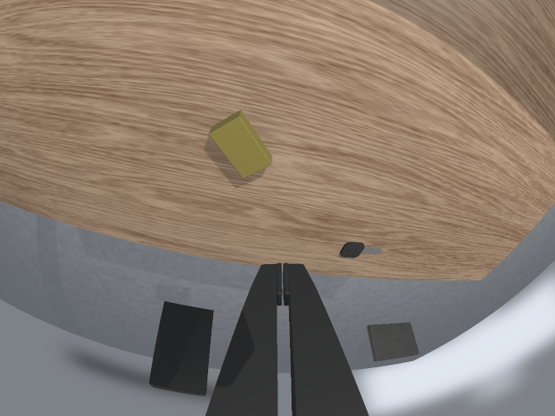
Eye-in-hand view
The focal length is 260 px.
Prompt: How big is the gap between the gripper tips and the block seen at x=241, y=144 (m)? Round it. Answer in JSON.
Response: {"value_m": 0.10}

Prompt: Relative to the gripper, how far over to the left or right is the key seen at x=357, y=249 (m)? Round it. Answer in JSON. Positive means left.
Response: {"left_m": -0.09}

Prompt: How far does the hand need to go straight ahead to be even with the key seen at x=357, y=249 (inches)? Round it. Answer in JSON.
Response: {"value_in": 4}

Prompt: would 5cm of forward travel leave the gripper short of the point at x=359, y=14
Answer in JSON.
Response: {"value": true}

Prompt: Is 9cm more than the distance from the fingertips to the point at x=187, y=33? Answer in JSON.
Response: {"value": false}

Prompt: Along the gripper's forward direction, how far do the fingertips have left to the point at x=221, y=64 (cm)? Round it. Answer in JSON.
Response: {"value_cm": 10}

